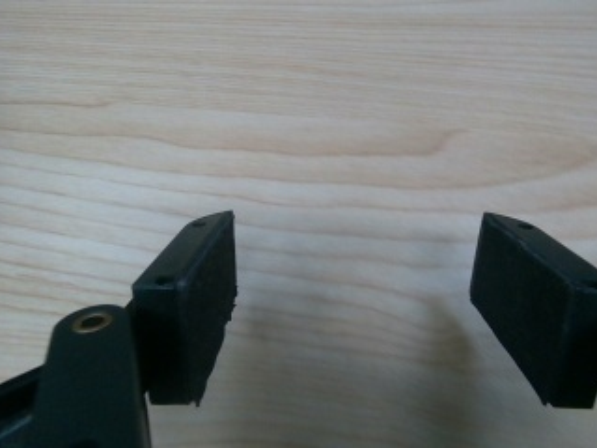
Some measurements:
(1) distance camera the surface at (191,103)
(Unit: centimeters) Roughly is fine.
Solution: about 16 cm
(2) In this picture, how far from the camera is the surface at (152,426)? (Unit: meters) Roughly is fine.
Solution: about 0.10 m
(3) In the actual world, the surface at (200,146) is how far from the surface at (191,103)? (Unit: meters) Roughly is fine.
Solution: about 0.02 m
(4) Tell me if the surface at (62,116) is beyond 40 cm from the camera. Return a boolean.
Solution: false
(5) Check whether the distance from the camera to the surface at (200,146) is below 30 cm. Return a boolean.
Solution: true
